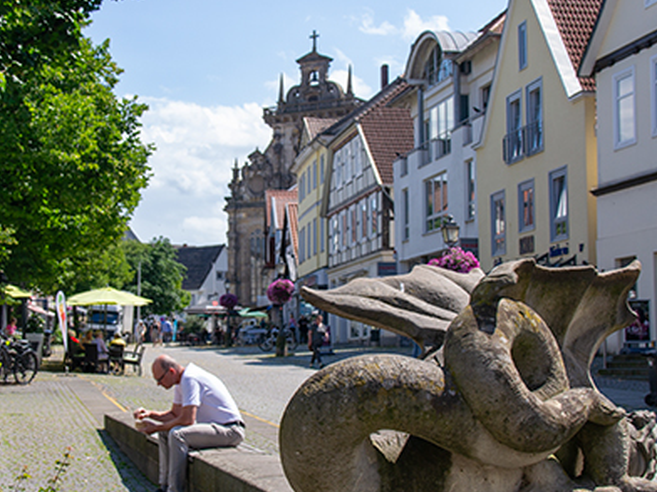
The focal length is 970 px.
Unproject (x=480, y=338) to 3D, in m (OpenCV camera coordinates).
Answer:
(0.56, 0.34, 3.60)

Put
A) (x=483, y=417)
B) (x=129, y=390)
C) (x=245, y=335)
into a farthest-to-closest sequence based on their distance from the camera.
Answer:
(x=245, y=335) > (x=129, y=390) > (x=483, y=417)

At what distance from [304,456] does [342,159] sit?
1911 inches

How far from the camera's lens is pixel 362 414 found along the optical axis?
3.47 meters

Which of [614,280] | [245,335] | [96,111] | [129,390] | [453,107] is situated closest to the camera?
[614,280]

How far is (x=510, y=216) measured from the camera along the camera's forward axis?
2994cm

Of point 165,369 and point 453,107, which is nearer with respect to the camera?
point 165,369

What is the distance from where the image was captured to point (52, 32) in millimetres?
6634

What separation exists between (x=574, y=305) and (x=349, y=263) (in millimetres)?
45334

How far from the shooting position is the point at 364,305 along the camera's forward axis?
14.2 ft

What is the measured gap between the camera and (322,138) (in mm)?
54908

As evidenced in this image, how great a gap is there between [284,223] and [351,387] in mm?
74835

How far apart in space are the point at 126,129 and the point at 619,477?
2381 cm

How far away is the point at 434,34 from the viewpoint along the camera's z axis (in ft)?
119

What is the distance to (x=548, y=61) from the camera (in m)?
27.7

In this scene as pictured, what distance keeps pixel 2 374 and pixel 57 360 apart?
1262cm

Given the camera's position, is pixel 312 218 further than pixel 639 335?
Yes

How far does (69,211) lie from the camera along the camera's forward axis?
23.5 metres

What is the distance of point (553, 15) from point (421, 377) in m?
26.8

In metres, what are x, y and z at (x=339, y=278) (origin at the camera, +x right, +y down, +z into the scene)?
(0.59, 1.79, 53.28)

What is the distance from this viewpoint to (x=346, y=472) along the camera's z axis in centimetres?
352

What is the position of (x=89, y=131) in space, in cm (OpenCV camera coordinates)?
(-576, -277, 2322)

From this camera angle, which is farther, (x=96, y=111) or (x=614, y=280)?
(x=96, y=111)
